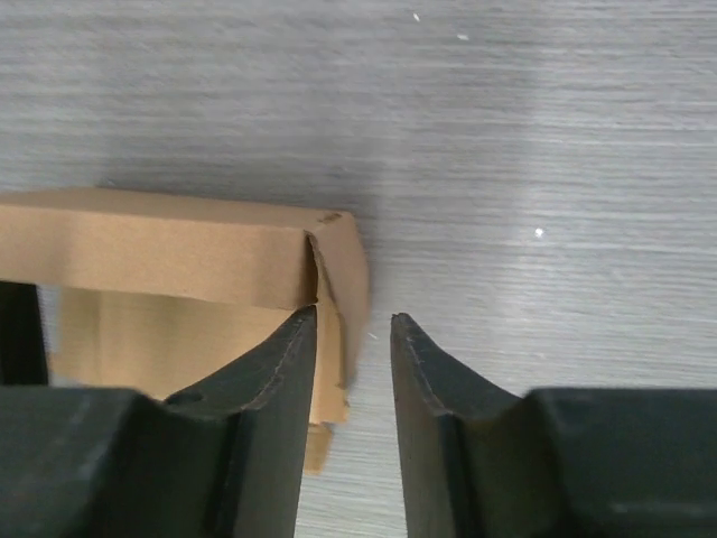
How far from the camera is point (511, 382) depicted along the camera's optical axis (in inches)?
8.42

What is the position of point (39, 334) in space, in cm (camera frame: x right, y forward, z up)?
(-12.8, 17.3, -2.6)

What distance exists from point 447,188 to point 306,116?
0.072 metres

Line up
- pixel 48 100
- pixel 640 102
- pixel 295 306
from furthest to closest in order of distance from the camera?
pixel 48 100 → pixel 640 102 → pixel 295 306

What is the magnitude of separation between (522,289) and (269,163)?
0.433 ft

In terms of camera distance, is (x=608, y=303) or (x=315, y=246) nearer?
(x=315, y=246)

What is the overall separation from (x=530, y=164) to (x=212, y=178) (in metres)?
0.147

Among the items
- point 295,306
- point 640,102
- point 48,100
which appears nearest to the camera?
point 295,306

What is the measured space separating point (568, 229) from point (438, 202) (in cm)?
5.9

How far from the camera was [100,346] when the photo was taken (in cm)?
23.5

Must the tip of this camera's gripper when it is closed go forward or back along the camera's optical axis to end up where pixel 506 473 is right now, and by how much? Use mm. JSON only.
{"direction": "back", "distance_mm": 109}

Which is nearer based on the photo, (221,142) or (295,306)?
(295,306)

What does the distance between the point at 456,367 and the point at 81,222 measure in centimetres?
11.9

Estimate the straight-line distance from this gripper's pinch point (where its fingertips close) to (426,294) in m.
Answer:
0.069

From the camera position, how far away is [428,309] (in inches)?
8.29

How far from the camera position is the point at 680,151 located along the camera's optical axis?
0.184 meters

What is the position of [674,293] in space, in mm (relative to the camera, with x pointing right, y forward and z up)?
(142, 196, -11)

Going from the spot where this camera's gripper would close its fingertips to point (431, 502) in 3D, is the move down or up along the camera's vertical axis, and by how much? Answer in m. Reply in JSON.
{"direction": "down", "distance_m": 0.019}

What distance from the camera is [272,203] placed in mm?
208

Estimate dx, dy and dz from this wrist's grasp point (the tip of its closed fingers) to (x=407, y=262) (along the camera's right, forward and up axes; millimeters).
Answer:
(25, 58, 21)

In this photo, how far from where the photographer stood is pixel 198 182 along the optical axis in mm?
210

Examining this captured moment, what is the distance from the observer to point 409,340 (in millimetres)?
114

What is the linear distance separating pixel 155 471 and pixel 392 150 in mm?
177

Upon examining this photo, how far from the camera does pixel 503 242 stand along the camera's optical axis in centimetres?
20.0

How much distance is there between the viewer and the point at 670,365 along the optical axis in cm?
20.3

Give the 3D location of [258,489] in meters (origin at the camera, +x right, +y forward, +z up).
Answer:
(-0.015, 0.066, -0.033)

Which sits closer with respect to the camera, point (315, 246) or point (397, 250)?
point (315, 246)
